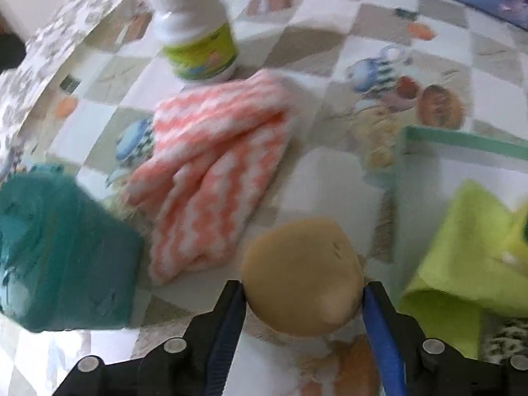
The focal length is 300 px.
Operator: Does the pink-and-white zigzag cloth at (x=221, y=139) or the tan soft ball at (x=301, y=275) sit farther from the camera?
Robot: pink-and-white zigzag cloth
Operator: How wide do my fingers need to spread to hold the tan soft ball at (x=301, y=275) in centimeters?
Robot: 4.5
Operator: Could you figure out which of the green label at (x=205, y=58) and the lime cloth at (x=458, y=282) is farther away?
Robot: green label
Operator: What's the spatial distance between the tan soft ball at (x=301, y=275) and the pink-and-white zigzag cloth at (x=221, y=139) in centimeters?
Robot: 10.7
